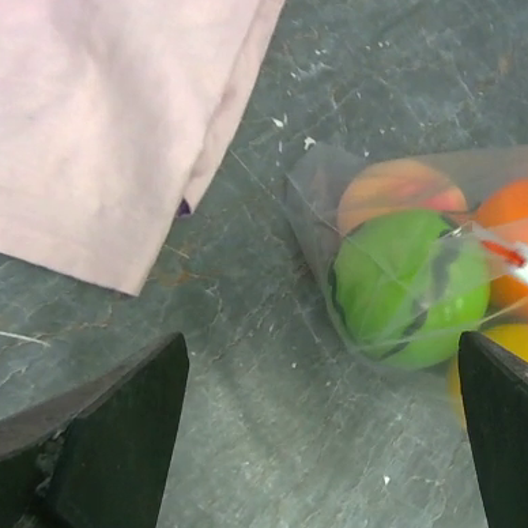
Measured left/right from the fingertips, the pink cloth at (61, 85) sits 0.144m to the left.
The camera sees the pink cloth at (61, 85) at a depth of 0.293m.
